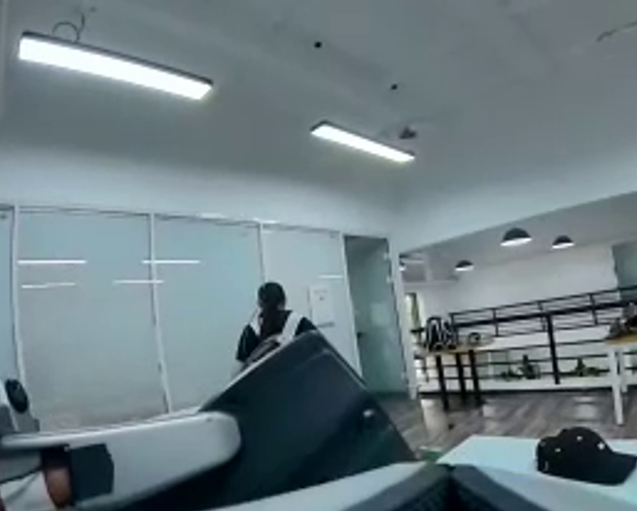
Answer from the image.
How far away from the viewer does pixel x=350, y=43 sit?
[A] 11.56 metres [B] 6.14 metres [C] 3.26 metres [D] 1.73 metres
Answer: [C] 3.26 metres
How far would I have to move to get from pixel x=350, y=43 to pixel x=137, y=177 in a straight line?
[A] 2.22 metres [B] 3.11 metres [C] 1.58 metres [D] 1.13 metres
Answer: [A] 2.22 metres
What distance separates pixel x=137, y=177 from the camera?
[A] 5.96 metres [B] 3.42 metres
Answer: [B] 3.42 metres
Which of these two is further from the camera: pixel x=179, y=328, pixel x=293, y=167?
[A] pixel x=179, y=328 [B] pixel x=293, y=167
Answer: [B] pixel x=293, y=167
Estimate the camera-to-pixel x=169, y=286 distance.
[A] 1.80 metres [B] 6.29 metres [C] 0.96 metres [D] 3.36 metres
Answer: [D] 3.36 metres
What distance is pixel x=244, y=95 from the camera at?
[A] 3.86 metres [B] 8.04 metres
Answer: [A] 3.86 metres
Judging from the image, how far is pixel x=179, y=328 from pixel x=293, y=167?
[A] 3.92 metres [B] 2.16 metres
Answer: [B] 2.16 metres
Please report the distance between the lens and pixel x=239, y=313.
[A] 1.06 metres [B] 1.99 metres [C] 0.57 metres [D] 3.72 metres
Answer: [D] 3.72 metres
